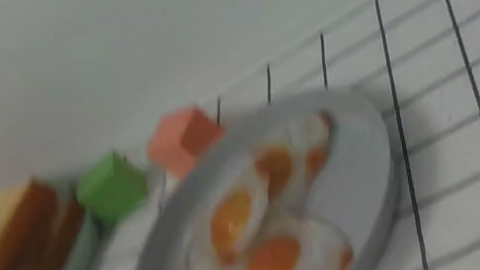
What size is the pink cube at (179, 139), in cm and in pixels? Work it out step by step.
Actual size: about 4.8 cm
Endpoints: (157, 165), (204, 113)
Size in the image = sqrt((204 - 157)^2 + (165 - 113)^2) = 70 px
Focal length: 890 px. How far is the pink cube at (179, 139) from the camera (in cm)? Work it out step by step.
Depth = focal length * actual size / size in the image = 890 * 4.8 / 70 = 61.0 cm
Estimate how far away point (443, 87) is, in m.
0.496
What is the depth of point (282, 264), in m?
0.476
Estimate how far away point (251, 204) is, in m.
0.513
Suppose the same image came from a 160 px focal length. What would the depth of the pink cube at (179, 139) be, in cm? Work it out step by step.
Depth = focal length * actual size / size in the image = 160 * 4.8 / 70 = 11.0 cm
